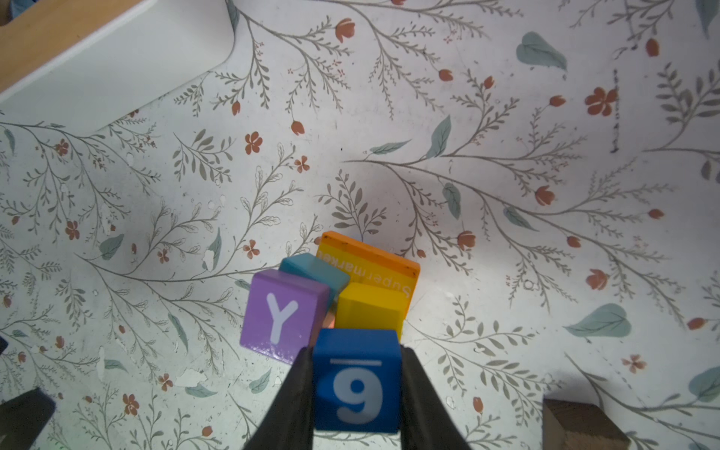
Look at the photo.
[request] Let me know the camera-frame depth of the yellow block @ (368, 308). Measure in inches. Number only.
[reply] 4.2
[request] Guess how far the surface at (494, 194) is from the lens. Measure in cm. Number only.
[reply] 16.4
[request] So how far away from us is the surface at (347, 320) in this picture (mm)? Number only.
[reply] 109
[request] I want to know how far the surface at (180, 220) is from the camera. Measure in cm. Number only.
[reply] 21.5
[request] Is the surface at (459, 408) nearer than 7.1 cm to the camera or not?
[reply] Nope.
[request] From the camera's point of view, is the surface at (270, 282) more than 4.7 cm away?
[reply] Yep.
